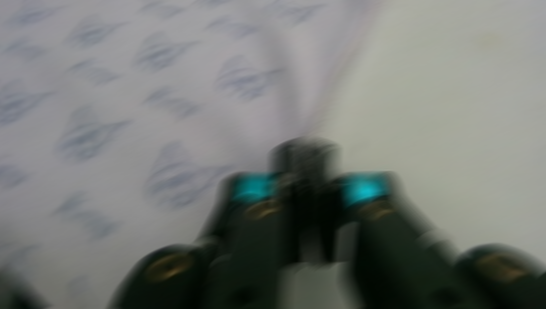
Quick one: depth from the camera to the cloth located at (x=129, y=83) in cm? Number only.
14.9
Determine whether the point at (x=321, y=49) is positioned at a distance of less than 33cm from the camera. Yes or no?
yes
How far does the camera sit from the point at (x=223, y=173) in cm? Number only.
10.6
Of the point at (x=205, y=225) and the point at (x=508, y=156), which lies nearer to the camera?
point at (x=205, y=225)
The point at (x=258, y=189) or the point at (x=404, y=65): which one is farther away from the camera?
point at (x=404, y=65)
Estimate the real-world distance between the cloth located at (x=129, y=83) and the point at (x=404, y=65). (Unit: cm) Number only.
14.4
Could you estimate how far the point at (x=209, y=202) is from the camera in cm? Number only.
9.8
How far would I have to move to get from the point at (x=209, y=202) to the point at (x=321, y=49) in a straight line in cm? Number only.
10.3
